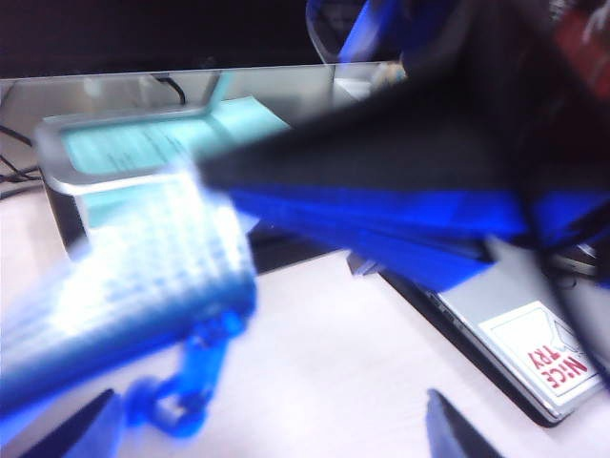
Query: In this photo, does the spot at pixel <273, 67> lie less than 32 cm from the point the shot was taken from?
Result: no
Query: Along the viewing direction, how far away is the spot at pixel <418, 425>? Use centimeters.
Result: 33.9 cm
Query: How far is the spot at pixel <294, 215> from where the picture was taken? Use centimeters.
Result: 9.9 cm
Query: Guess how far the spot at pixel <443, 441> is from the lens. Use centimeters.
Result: 9.0 cm
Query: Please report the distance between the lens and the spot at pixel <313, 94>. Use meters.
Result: 0.708 m
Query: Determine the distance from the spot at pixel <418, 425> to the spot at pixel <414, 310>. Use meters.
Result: 0.128 m
